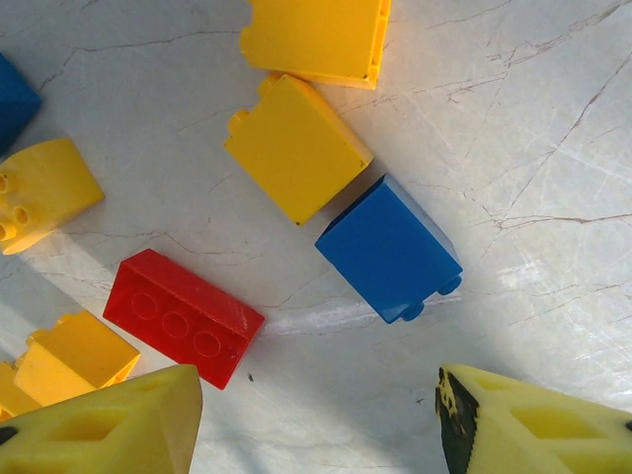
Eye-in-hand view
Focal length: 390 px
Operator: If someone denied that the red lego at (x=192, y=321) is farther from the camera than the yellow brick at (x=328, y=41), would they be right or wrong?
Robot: wrong
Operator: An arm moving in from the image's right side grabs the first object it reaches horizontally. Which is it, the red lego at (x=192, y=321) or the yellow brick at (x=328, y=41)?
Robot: the yellow brick
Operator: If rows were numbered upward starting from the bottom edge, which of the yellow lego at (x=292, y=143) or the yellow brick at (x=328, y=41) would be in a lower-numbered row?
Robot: the yellow lego
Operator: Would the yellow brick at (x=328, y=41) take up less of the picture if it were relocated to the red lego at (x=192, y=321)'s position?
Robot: yes
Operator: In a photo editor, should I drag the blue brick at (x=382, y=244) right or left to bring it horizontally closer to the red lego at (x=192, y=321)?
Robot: left
